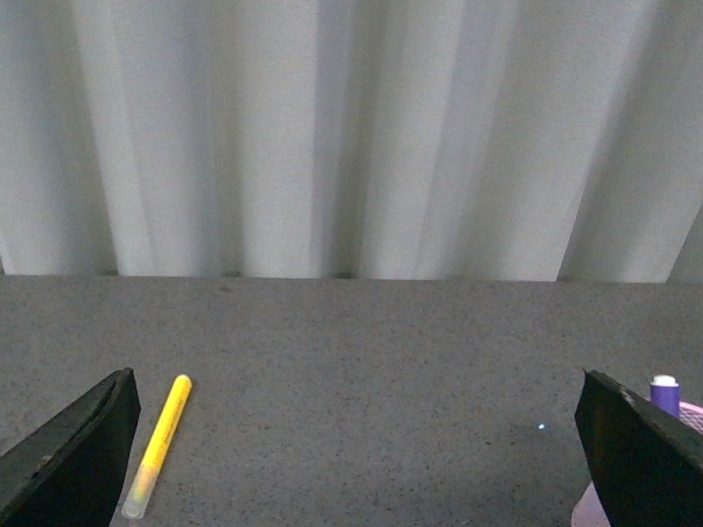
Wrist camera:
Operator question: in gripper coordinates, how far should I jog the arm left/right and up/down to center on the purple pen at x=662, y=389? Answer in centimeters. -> Move 21.7cm right and 16.0cm down.
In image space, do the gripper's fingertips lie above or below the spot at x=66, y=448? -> The gripper's fingertips appear above the spot at x=66, y=448 in the picture.
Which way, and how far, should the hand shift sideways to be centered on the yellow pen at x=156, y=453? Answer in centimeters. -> Roughly 11.8cm left for the yellow pen at x=156, y=453.
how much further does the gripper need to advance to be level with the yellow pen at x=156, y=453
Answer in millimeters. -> 209mm forward.
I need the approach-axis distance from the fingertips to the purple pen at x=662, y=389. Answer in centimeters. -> I'd say 18.1cm.
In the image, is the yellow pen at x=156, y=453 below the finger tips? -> Yes.
